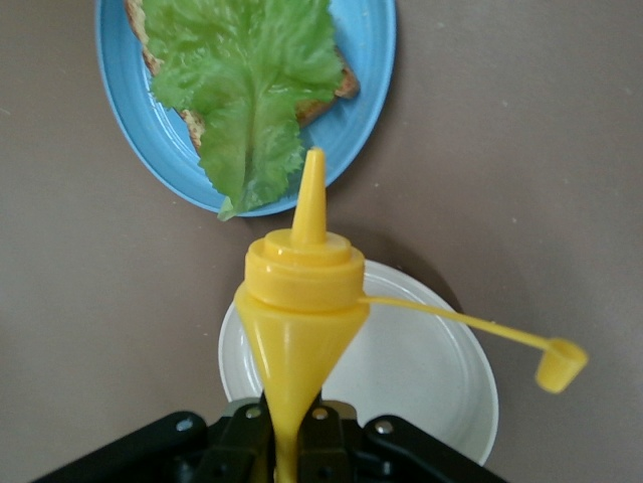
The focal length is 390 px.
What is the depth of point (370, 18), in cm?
21.1
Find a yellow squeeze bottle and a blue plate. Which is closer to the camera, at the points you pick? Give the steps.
Yellow squeeze bottle: at (302, 314), depth ≈ 11.7 cm
Blue plate: at (155, 130), depth ≈ 28.2 cm
Comparison: 11.7 < 28.2
Closer to the camera: yellow squeeze bottle
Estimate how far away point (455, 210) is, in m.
0.235
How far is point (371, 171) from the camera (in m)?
0.249
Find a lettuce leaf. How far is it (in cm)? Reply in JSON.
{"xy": [242, 59], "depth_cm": 22.5}
